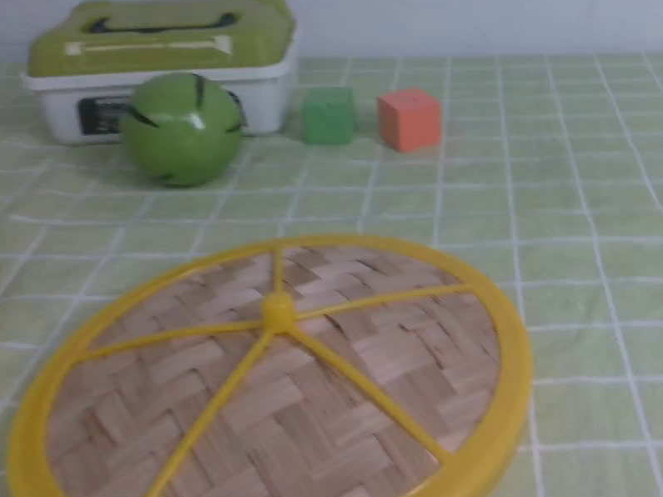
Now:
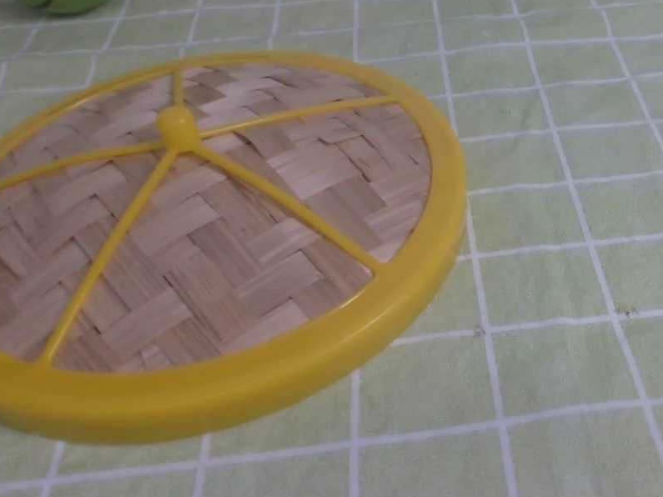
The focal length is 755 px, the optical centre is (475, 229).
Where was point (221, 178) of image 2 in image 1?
[310, 359]
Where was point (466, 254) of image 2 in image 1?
[527, 445]
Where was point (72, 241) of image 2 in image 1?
[169, 413]
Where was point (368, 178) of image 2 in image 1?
[441, 365]
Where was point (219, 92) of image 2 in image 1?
[314, 274]
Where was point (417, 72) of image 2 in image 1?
[490, 260]
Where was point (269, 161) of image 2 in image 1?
[354, 345]
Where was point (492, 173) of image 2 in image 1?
[556, 365]
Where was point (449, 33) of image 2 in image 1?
[521, 225]
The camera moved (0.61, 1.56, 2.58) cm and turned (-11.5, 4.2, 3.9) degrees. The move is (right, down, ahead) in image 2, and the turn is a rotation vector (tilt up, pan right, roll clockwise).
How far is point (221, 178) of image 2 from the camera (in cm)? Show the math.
In image 1: (310, 359)
Lens distortion: small
Without the rotation = (310, 359) rotated by (11.5, -4.2, -3.9) degrees = (258, 220)
Shift in y = 220 − 178 = 42 px
Pixels from centre = 220 − 229 = -9 px
Depth = (focal length × move down − pixels from centre × move ahead) / shift = (755 × 1.56 − (-9) × 2.58) / 42 = (1177.8 − (-23.22)) / 42 = 1201.02 / 42 = 28.6 cm
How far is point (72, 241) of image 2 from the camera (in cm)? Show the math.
In image 1: (169, 413)
Lens distortion: small
Without the rotation = (169, 413) rotated by (11.5, -4.2, -3.9) degrees = (121, 283)
Shift in x = 121 − 72 = 49 px
Pixels from centre = 121 − 475 = -354 px
Depth = (focal length × move right − pixels from centre × move ahead) / shift = (755 × 0.61 − (-354) × 2.58) / 49 = (460.55 − (-913.32)) / 49 = 1373.87 / 49 = 28.0 cm
